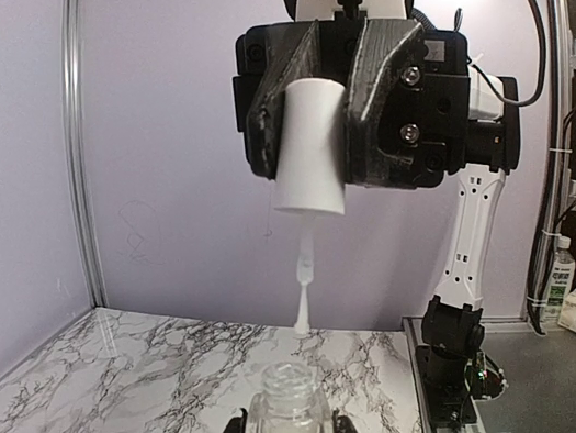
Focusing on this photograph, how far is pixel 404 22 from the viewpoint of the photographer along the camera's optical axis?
116mm

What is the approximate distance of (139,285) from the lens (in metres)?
0.819

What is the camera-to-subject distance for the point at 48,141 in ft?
2.246

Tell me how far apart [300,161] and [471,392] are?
0.559 metres

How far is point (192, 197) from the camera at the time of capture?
0.747 m

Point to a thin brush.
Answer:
(304, 281)

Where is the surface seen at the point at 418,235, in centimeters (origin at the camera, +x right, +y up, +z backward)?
(25.4, -3.6, -69.1)

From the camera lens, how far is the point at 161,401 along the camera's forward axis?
0.487 m

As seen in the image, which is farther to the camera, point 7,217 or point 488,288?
point 488,288

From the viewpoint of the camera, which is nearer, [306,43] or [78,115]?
[306,43]

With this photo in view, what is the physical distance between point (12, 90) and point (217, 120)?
1.420ft

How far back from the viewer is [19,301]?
0.590 meters

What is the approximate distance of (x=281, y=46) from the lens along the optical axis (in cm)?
10.8

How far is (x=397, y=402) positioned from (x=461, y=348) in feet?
0.404

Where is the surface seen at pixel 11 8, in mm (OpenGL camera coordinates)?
(-550, 428, -521)

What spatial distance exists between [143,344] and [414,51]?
0.690 metres

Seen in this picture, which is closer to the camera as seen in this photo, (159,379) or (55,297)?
(159,379)

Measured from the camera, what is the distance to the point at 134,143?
74.1cm
